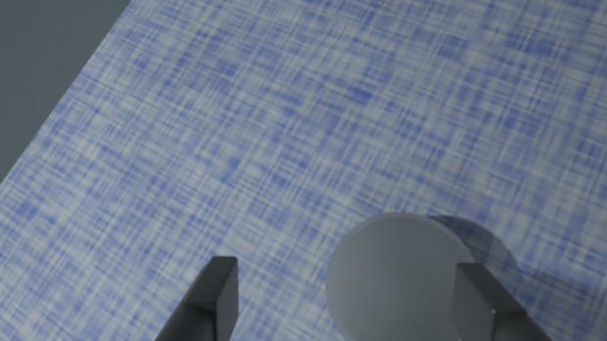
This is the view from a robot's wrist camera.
### Let me know the depth of the can located at (396, 282). (Unit: cm) Just the number.
24

### Along the viewing direction, how far away is the point at (298, 312)? (Unit: cm) Just the number.
28

### Along the camera's depth axis, how much farther is the point at (162, 139) than the point at (294, 252)? (Unit: cm) Just the number.
5

### What distance separates the point at (317, 11) from the camera? (Unit: cm) Just the number.
35

### need distance the point at (542, 13) to the can located at (396, 282)
(Unit: cm) Just the number.
22

### Quick one: depth of the point at (542, 13)? (Unit: cm) Just the number.
31

